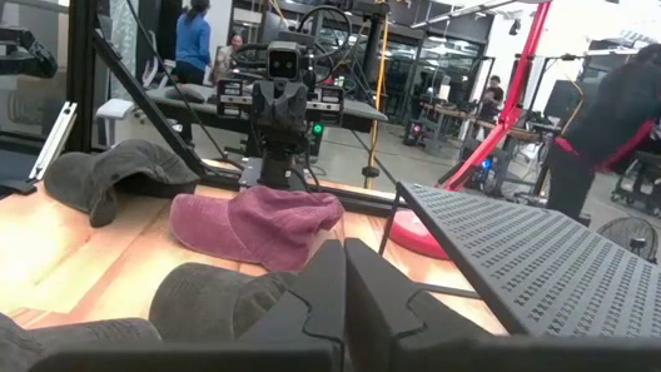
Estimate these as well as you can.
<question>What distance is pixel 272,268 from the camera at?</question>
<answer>49.8 cm.</answer>
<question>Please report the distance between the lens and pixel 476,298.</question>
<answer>55.9 cm.</answer>
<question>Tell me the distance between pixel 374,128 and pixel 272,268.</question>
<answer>88.6 cm.</answer>
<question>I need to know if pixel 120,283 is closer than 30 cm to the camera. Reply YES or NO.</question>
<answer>NO.</answer>
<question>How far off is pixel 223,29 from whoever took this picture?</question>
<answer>451.0 cm.</answer>
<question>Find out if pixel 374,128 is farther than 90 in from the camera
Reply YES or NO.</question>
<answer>NO.</answer>
